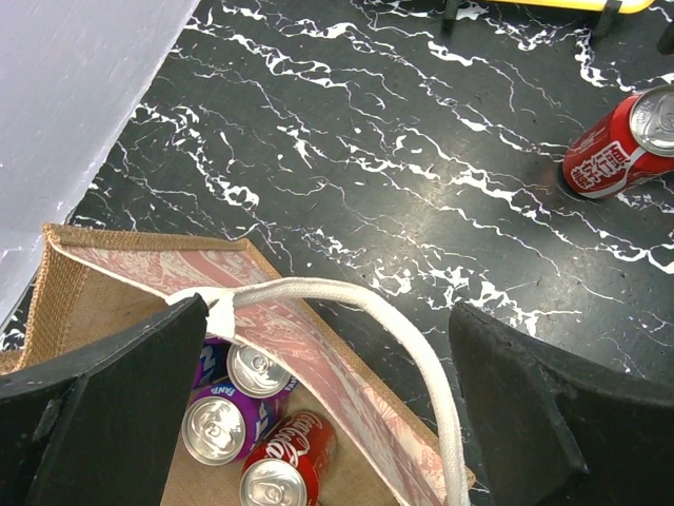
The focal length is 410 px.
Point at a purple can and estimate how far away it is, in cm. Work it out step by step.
Position in the image: (225, 422)
Edges: (222, 464), (239, 392)
Size in the image = √((239 - 222)² + (464 - 392)²) = 74 px
Real size ≈ 5.6 cm
Depth = focal length · real size / size in the image = 410 · 5.6 / 74 = 31.0 cm
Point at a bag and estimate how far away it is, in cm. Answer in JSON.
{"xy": [80, 308], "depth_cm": 23.1}
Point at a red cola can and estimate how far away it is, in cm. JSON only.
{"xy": [626, 152], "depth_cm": 30.6}
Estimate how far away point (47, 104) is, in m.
0.42
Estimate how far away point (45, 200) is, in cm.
48.0
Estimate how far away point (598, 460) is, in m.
0.07
